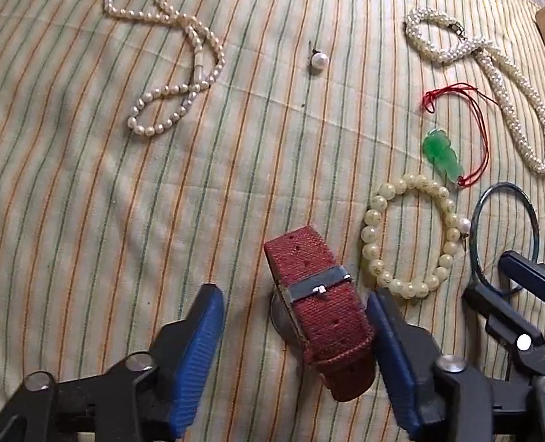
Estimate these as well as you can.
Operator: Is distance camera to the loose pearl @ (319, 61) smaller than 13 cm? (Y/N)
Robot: N.
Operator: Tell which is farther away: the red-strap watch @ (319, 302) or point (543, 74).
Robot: point (543, 74)
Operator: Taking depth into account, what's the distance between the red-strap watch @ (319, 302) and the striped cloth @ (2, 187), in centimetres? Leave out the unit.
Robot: 13.6
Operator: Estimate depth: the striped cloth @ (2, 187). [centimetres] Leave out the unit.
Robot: 12.0
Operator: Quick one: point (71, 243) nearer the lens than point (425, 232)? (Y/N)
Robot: Y.
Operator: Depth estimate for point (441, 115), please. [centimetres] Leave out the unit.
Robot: 18.1
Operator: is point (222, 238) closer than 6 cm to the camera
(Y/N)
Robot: N.
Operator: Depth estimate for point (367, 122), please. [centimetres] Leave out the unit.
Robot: 16.9
